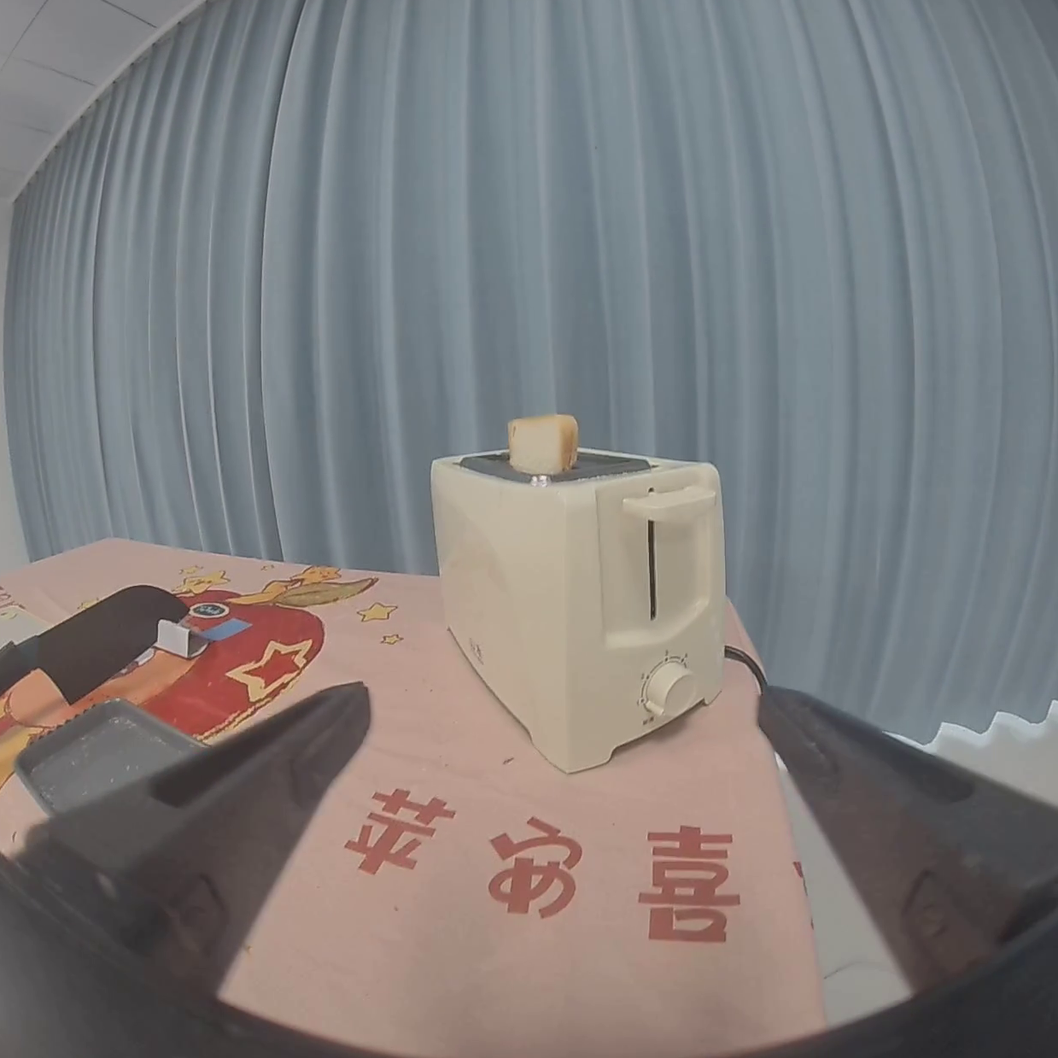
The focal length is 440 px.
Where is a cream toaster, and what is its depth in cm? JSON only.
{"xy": [581, 567], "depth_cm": 20.3}
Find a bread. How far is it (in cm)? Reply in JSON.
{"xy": [547, 440], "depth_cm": 27.1}
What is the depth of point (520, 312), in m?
0.927
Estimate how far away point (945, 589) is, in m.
0.839
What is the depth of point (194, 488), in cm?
121.4
